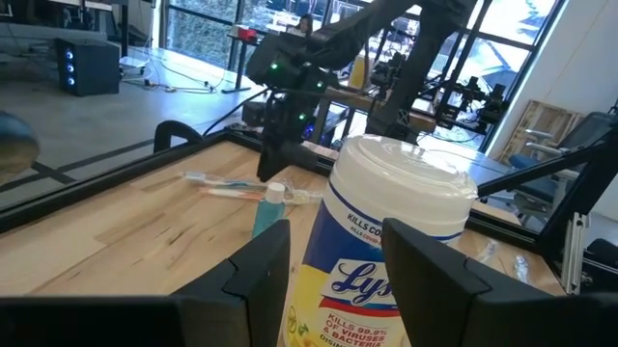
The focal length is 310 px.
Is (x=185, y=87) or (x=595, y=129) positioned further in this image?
(x=185, y=87)

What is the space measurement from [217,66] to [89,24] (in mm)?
1937

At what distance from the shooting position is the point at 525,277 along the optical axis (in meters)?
0.526

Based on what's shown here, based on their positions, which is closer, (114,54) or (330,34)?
(330,34)

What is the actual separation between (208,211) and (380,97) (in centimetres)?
159.4

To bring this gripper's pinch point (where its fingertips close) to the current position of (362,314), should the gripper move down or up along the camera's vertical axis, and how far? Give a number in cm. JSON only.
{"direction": "down", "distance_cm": 8.6}

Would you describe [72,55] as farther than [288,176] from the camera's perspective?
Yes

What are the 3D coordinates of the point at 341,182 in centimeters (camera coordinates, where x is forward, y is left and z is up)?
(22.6, -2.2, -0.4)

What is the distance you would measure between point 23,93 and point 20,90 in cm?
6.1

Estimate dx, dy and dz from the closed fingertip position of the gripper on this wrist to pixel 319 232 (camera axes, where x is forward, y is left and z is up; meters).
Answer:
(0.139, 0.004, -0.026)

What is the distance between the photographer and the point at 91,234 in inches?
14.65

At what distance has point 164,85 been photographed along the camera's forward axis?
3891 mm

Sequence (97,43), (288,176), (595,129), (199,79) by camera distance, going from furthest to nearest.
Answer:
(199,79), (97,43), (595,129), (288,176)

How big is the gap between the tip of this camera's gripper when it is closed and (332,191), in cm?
12.7

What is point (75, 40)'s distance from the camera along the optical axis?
291.4cm

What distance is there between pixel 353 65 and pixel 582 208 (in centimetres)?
166.6

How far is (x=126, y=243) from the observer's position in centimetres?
37.4

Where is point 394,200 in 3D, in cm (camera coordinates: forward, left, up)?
(19.8, -5.3, -1.5)

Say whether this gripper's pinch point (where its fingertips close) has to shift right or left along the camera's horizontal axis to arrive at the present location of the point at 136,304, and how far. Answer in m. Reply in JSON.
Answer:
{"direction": "left", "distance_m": 0.029}

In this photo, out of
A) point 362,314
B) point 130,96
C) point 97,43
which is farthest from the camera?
point 130,96

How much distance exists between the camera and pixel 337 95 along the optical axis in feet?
6.038

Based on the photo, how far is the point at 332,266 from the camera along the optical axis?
0.770 ft

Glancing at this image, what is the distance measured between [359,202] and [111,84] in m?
3.825

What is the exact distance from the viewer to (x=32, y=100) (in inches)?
104.79

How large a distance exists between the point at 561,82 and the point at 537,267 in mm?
4025

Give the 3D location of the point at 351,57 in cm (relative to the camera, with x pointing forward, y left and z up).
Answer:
(49.7, -6.4, 19.0)

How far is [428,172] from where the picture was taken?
0.697 ft
